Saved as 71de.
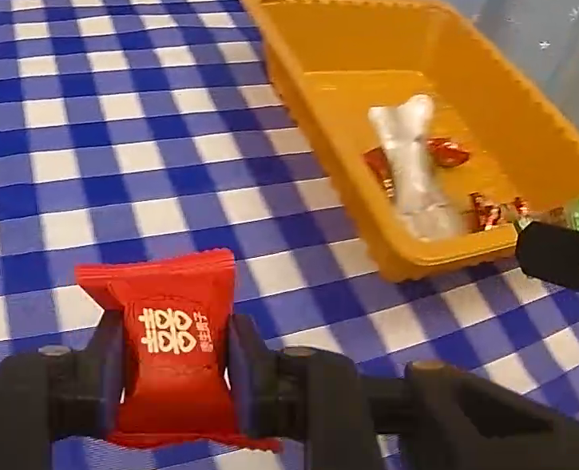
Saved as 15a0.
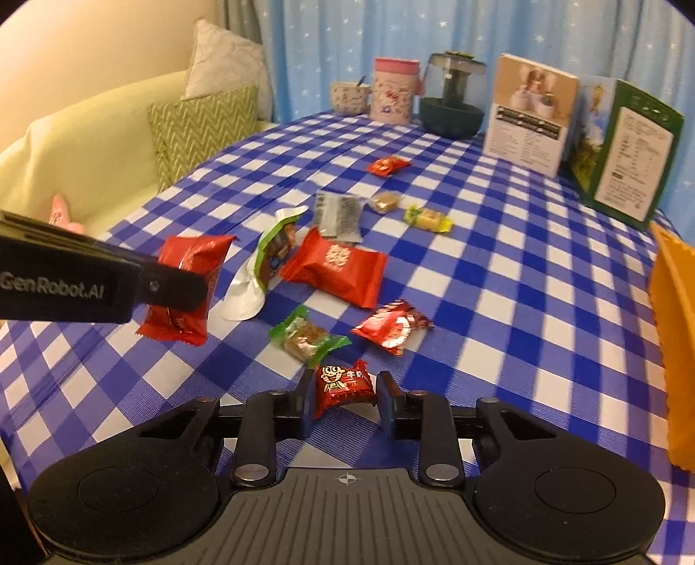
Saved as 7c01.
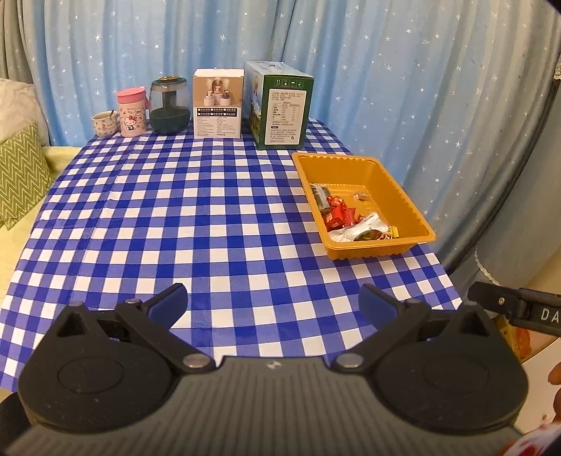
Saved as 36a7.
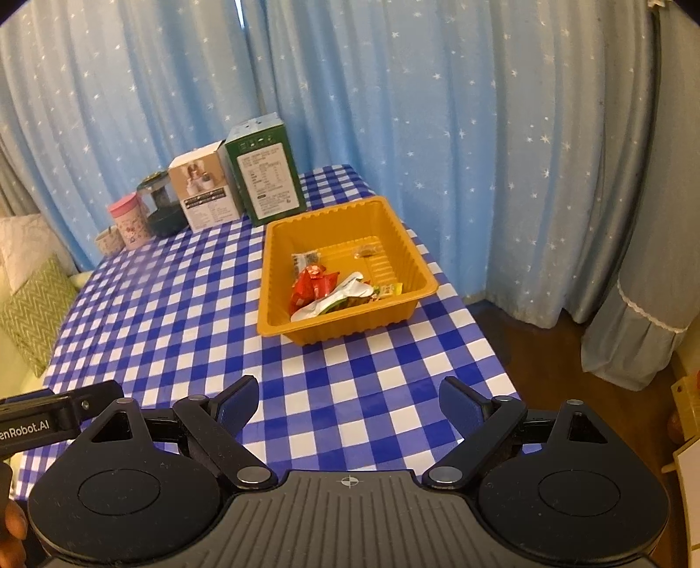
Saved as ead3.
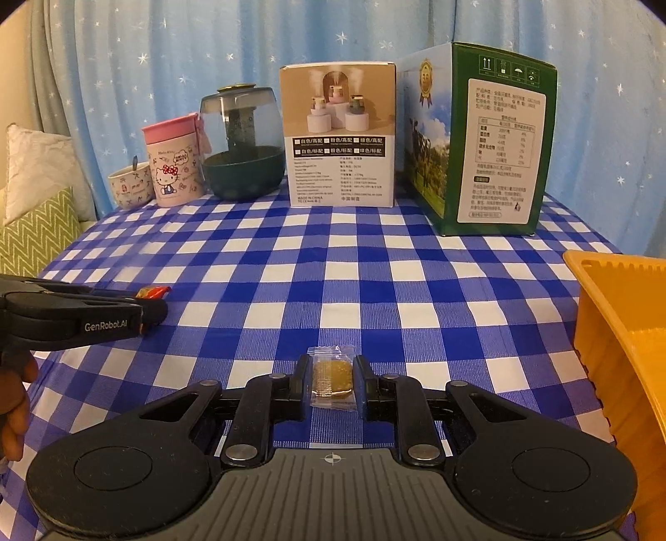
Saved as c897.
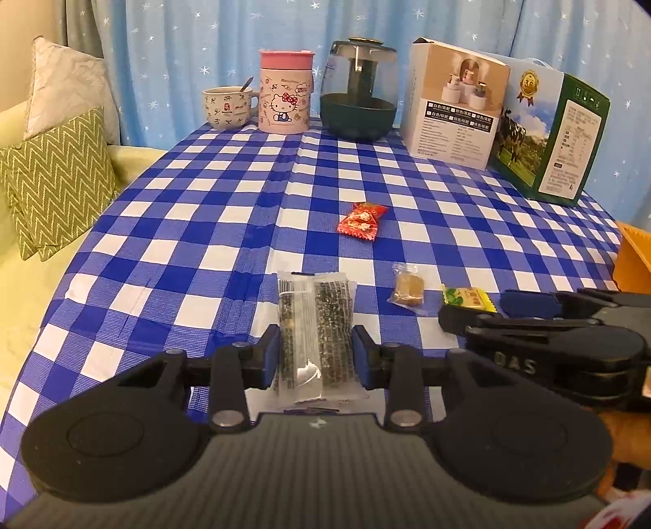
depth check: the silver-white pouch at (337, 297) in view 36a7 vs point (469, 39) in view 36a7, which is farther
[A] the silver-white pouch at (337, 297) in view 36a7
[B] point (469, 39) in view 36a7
B

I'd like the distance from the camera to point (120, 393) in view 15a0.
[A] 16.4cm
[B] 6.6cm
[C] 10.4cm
A

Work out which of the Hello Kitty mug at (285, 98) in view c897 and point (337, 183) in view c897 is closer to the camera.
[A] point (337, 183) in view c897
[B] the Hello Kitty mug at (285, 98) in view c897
A

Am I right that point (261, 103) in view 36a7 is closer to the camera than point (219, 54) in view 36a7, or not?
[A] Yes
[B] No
B

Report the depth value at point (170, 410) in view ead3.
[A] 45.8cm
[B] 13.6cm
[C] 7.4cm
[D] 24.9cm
C

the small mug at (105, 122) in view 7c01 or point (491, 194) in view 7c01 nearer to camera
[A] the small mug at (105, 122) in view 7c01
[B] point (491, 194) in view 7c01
A

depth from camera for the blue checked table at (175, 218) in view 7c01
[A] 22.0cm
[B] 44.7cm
B

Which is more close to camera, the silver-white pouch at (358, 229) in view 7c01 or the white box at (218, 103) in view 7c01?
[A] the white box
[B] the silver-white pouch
B

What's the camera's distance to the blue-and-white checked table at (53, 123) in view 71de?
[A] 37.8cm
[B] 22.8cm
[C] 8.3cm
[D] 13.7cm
A

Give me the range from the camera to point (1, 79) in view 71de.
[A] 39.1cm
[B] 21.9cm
A

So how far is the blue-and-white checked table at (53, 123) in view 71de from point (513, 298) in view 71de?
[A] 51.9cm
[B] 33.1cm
B

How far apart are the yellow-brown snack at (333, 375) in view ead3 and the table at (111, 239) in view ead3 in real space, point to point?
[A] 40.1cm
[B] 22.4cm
A

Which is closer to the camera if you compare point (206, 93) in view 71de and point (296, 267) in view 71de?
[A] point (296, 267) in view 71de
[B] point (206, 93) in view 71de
A

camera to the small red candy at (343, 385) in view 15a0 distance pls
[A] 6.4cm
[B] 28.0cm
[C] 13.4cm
C

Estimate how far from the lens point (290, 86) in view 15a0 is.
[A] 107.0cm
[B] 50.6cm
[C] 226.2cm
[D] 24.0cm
A

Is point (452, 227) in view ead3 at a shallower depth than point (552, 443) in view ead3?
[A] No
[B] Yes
A

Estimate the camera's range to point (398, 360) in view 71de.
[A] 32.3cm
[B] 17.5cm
A

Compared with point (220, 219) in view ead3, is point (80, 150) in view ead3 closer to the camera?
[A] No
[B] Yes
A

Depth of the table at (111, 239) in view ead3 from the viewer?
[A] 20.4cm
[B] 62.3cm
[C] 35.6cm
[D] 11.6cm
C

